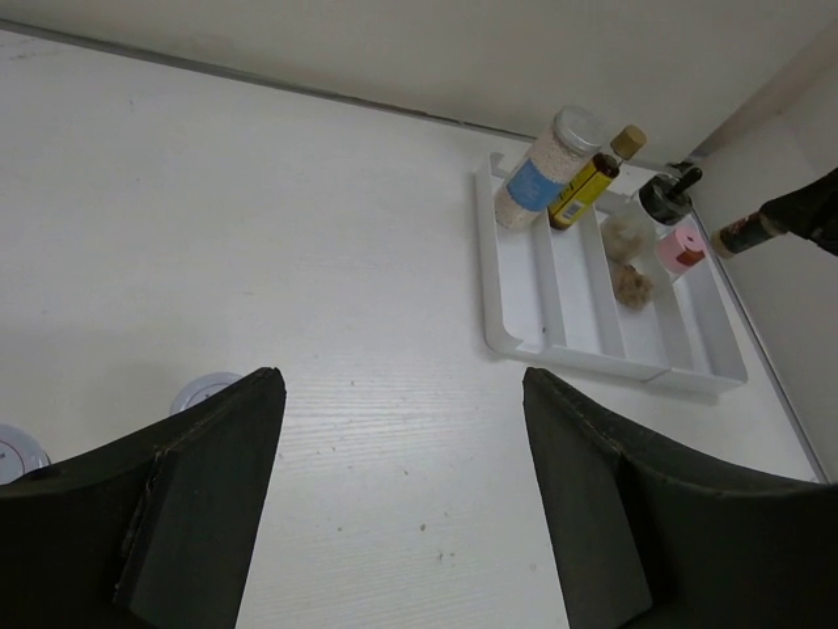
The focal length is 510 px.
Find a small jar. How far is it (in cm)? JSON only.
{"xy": [574, 136], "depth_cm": 51.5}
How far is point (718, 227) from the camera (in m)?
0.870
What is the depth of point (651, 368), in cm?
57.1
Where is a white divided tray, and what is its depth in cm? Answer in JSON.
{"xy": [551, 308], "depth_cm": 58.4}
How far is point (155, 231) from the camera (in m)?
0.447
